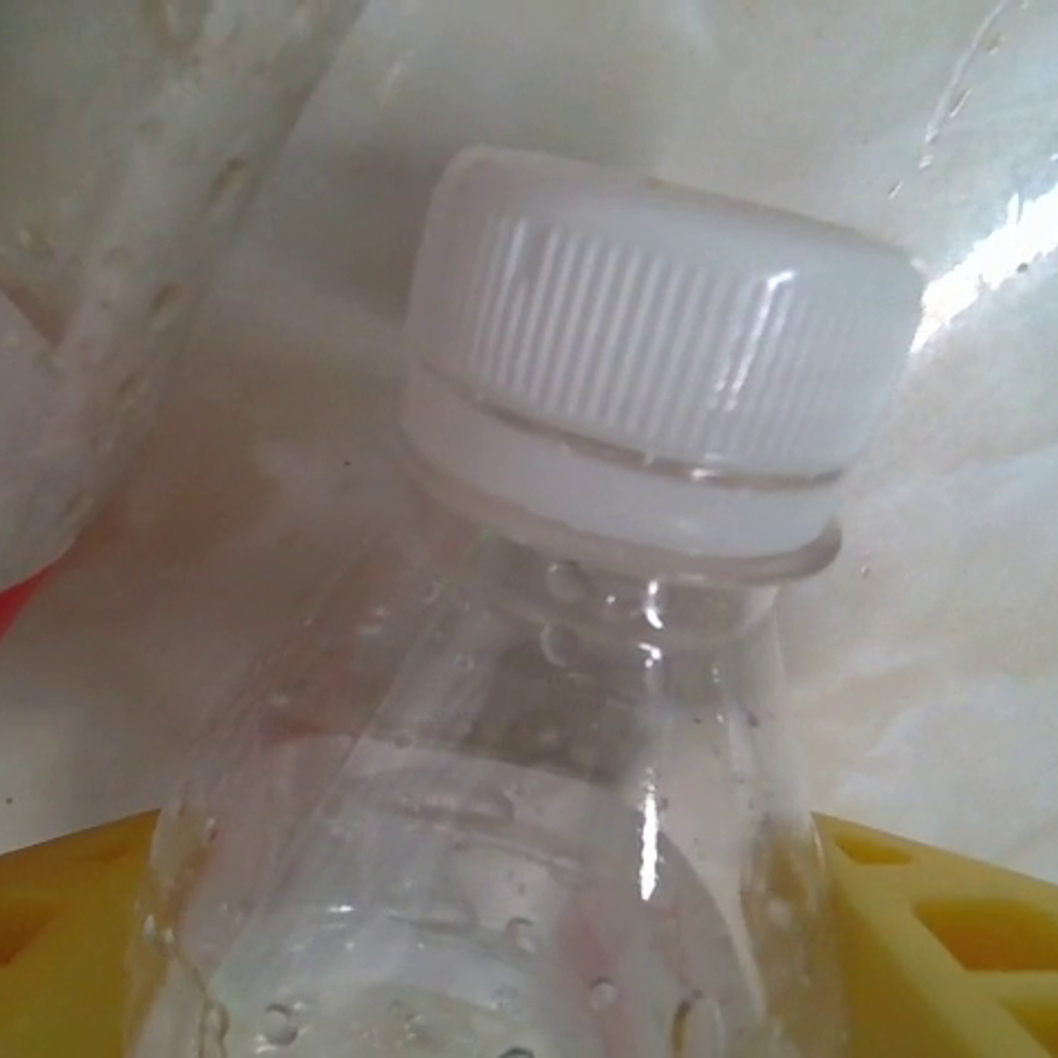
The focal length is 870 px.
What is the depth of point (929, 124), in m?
0.079
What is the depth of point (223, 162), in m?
0.081
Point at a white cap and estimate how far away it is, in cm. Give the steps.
Pixel: (655, 364)
Edge pixels: (605, 539), (692, 193)
Apparent size = √((692 - 605)² + (539 - 193)²) = 357 px
True size ≈ 2.7 cm
Distance = focal length · true size / apparent size = 870 · 2.7 / 357 = 6.6 cm
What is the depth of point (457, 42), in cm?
7.7
